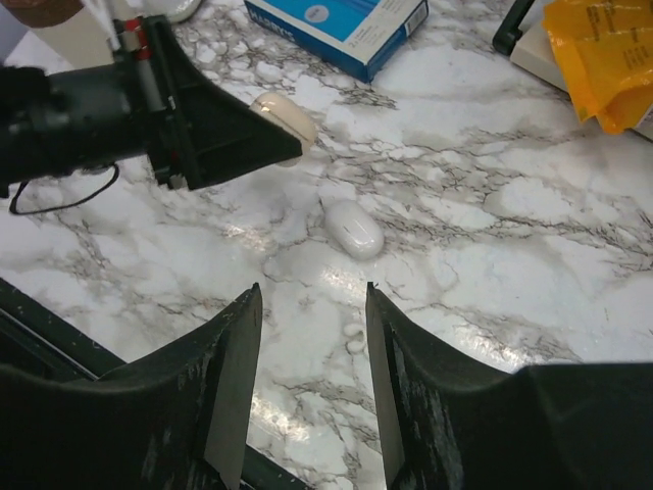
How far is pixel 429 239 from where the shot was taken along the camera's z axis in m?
0.397

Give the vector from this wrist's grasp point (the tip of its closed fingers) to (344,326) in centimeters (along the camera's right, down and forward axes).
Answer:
(2.1, 5.6, 23.7)

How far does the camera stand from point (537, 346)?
0.354 meters

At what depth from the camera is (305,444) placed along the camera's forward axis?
363mm

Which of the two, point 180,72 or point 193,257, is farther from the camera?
point 193,257

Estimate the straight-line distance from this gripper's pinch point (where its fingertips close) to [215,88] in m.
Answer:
0.163

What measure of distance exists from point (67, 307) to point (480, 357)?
43.6 centimetres

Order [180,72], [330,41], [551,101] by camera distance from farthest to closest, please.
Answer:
[330,41] → [551,101] → [180,72]

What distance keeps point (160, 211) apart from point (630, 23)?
0.486m

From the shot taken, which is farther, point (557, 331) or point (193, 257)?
point (193, 257)

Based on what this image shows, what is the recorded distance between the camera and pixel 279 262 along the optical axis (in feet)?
1.363

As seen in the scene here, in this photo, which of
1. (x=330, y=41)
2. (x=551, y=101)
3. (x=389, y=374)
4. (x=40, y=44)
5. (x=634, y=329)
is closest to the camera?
(x=389, y=374)

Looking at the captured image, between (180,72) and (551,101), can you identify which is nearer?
(180,72)

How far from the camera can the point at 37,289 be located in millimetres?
455

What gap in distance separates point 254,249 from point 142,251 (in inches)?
5.19

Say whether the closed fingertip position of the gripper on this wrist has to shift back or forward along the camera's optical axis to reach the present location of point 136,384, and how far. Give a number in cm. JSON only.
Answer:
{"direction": "back", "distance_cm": 8.2}

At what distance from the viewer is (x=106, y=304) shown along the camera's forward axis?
43.5cm

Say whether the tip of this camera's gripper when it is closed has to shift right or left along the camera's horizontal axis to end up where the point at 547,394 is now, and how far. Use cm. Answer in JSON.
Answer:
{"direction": "right", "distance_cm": 2.4}

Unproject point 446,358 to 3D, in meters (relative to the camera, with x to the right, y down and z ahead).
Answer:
(0.024, 0.023, 0.083)

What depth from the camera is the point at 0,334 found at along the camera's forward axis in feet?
1.451

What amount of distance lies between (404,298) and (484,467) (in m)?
0.343

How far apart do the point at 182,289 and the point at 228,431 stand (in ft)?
1.148

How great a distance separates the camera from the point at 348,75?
465mm

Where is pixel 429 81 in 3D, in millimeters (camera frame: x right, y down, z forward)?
(112, -186, 446)

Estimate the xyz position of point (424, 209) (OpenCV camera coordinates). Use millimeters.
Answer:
(97, -38, 406)

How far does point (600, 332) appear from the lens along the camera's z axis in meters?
0.349

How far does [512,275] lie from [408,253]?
9.8 cm
